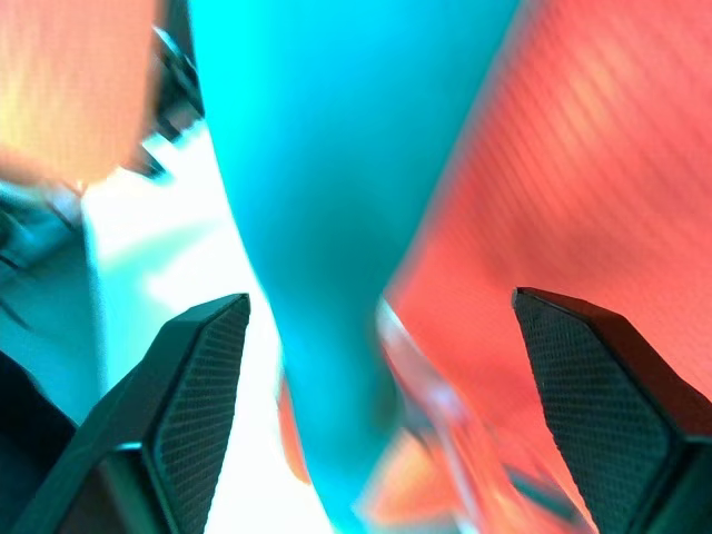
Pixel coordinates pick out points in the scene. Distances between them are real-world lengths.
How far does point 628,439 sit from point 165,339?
0.248ft

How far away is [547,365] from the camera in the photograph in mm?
90

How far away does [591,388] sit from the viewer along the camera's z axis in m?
0.074

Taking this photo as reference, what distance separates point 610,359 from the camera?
0.069 metres

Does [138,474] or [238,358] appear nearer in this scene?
[138,474]

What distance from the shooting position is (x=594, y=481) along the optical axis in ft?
0.245

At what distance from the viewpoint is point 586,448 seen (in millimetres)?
77

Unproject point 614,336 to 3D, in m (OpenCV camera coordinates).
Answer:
(0.044, 0.012, 0.072)

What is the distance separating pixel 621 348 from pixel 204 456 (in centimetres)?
7.0

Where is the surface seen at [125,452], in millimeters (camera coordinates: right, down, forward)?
(-29, 24, 56)

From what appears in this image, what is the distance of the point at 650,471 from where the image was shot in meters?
0.062

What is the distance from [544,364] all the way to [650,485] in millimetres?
32

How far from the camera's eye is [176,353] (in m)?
0.070

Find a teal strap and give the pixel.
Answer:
(335,221)

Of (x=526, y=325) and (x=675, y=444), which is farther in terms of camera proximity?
(x=526, y=325)

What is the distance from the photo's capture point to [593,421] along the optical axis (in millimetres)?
74
